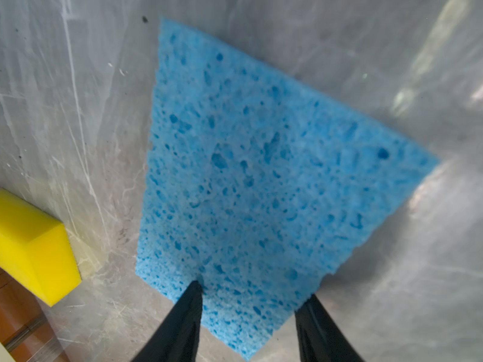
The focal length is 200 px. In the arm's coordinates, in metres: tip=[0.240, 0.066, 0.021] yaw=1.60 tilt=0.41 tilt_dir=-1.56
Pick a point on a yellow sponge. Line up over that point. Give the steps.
Yellow sponge: at (23, 236)
Where the gripper would land: (244, 291)
Error right in the image ≈ -0.171 m
Error up in the image ≈ -0.016 m, ignoring height (the point only appears above the landing spot because of the viewpoint)
Image right, in the arm's axes = (cos(yaw), sin(yaw)) = (cos(1.60), sin(1.60)) = (-0.029, 1.000)
Image up, in the arm's axes = (-sin(yaw), cos(yaw)) = (-1.000, -0.029)
Move = error right × image right + error up × image up = -0.171 × (-0.029, 1.000) + (-0.016) × (-1.000, -0.029) = (0.021, -0.171) m
Goal = tip + move = (0.240, 0.066) + (0.021, -0.171) = (0.261, -0.105) m
Distance to move = √(0.021² + (-0.171)²) = 0.172 m
Lined up already (within 0.02 m)? 0.172 ≥ 0.02, so no
